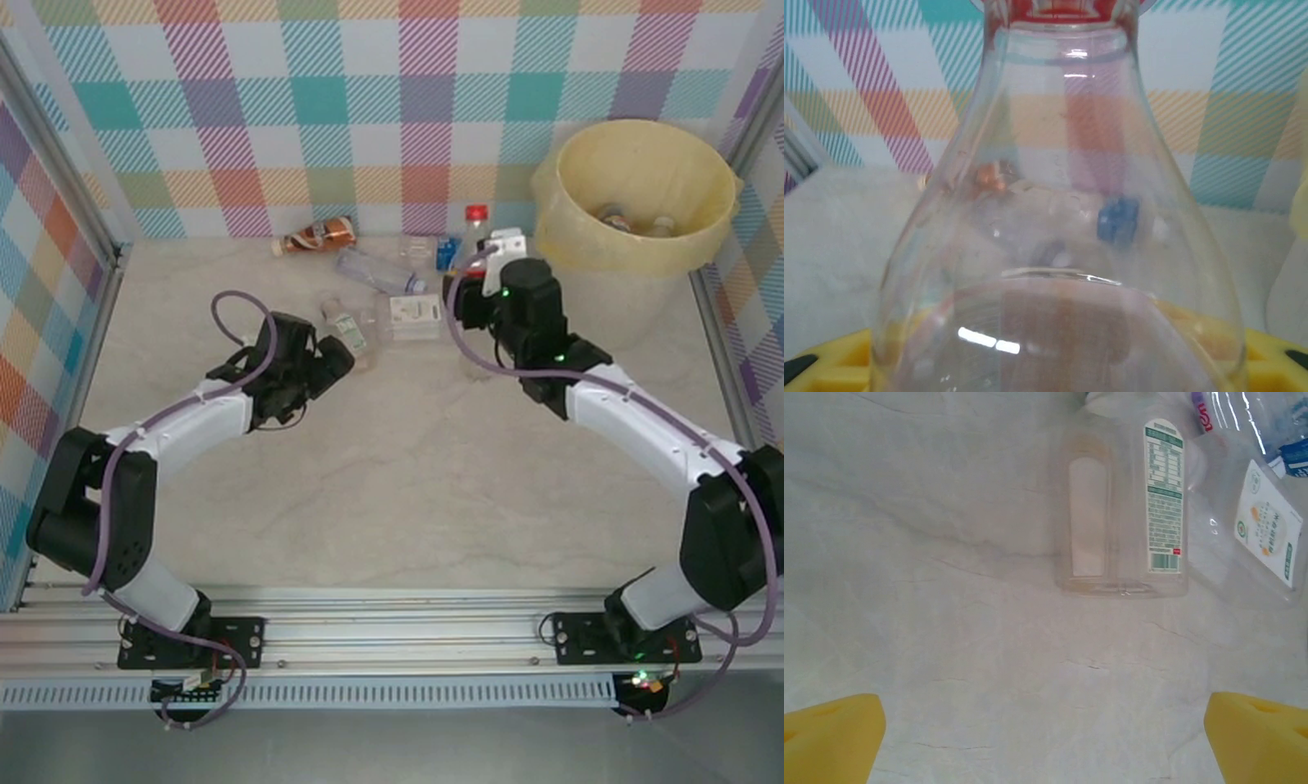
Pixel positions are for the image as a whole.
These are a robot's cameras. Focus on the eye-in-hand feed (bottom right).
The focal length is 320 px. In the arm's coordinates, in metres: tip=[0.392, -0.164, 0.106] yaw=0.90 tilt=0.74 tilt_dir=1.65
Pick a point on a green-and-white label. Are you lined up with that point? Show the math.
Green-and-white label: at (1163, 507)
Where the gripper would land if lowered vertically: (951, 662)
Error right in the picture: about 0.085 m
Error up in the picture: about 0.076 m
Picture right, in the arm's axes = (cos(yaw), sin(yaw)) = (cos(0.90), sin(0.90)) = (0.622, 0.783)
Picture up, in the arm's axes = (-sin(yaw), cos(yaw)) = (-0.783, 0.622)
Move = error right * picture right + error up * picture up = 0.085 * (0.622, 0.783) + 0.076 * (-0.783, 0.622) = (-0.007, 0.114) m
Target = tip + move = (0.392, -0.164) + (-0.007, 0.114) = (0.385, -0.050) m
Length of the move = sqrt((-0.007)^2 + 0.114^2) = 0.114 m
Lined up (within 0.02 m)? 0.114 >= 0.02, so no
